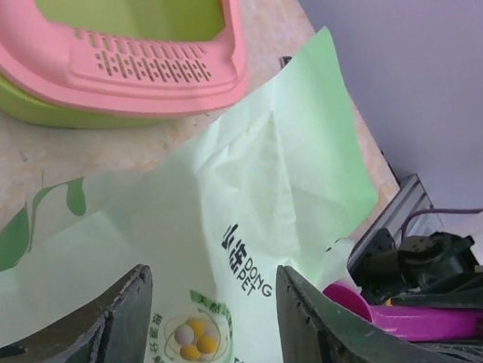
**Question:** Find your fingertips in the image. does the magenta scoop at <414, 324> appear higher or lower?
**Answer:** Lower

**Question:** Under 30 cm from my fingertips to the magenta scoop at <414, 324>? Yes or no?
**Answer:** Yes

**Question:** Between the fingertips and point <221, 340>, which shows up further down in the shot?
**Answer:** Point <221, 340>

